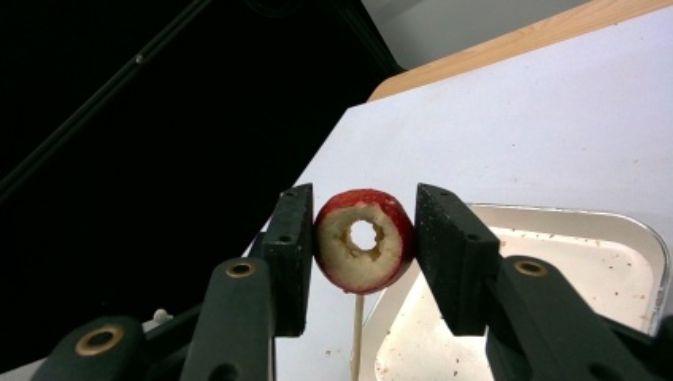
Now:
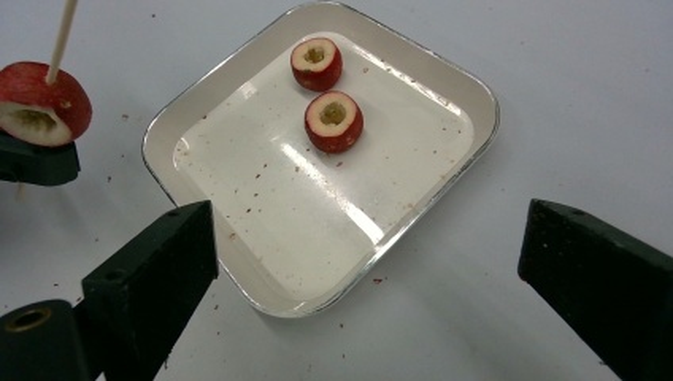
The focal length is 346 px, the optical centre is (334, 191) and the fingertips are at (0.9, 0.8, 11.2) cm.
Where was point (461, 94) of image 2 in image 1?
[604, 230]
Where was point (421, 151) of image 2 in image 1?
[601, 297]
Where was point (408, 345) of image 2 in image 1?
out of view
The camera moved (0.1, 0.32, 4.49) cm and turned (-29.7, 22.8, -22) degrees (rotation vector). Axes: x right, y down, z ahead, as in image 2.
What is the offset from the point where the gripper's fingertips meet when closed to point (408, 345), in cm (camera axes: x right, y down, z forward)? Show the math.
Same point in image 1: out of view, so can't triangulate
Estimated depth ≈ 14.2 cm
Right of the camera = (x - centre x) · depth / focal length = (408 - 334) · 14.2 / 346 = 3.0 cm
Down from the camera = (y - centre y) · depth / focal length = (345 - 191) · 14.2 / 346 = 6.3 cm
Offset = (right, down, depth) - fingertips = (3.0, 6.3, 14.2) - (0.9, 0.8, 11.2) = (2.1, 5.5, 3.0) cm
Between the fingers? no
